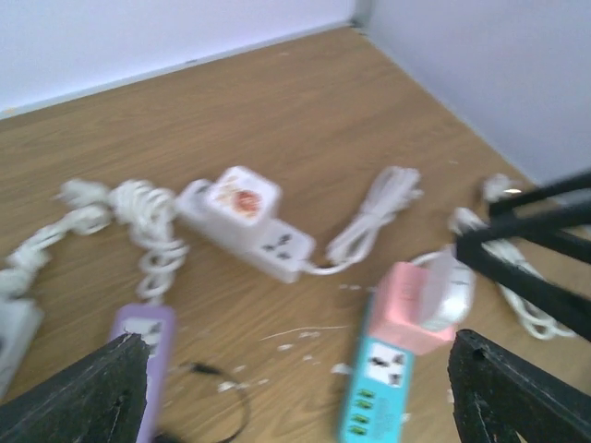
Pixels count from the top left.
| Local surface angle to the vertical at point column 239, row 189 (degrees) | 88 |
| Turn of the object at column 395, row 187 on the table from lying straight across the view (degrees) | 48 |
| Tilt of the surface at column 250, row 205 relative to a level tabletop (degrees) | 3 |
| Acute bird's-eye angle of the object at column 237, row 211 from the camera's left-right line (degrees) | 12 |
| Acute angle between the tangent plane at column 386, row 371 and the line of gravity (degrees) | 88 |
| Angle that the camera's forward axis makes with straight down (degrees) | 34 |
